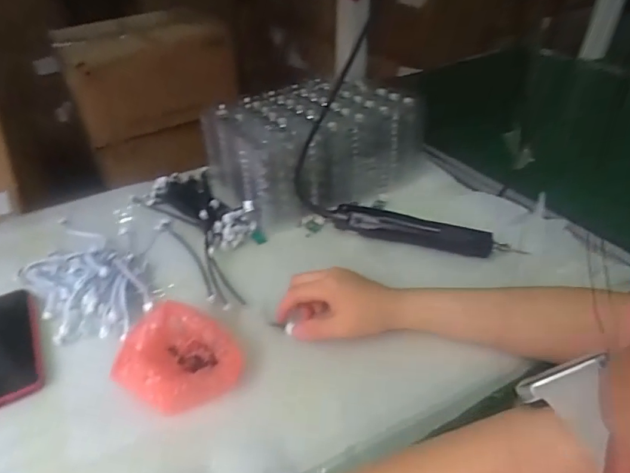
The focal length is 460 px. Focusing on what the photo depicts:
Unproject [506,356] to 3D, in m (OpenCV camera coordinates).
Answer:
(0.186, 0.118, 0.470)

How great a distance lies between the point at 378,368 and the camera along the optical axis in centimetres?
46.1

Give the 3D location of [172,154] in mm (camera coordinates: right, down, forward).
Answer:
(-546, -311, 1688)

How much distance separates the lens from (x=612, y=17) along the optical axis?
1251mm

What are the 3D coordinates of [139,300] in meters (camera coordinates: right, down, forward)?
(-0.209, 0.076, 0.519)

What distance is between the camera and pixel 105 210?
0.689 metres

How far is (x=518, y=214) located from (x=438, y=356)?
0.293 m

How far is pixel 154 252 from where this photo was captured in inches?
23.31

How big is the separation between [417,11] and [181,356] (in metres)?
1.531

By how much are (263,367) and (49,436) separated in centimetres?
20.7

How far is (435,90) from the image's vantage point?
113.2 centimetres

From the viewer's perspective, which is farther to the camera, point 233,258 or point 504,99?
point 504,99

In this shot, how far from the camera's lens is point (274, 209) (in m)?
0.634

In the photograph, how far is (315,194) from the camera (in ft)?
2.190

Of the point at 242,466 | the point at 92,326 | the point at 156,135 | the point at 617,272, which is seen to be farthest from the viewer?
the point at 156,135

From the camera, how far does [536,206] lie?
670mm

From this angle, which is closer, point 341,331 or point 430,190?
point 341,331

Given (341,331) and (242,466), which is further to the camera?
(341,331)

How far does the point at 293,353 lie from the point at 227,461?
125 mm

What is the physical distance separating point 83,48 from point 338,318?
1507 millimetres

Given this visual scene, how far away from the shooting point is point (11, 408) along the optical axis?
408 millimetres

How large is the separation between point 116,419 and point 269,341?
16.4 centimetres

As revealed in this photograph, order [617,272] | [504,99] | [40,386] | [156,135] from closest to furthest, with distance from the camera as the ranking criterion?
1. [40,386]
2. [617,272]
3. [504,99]
4. [156,135]
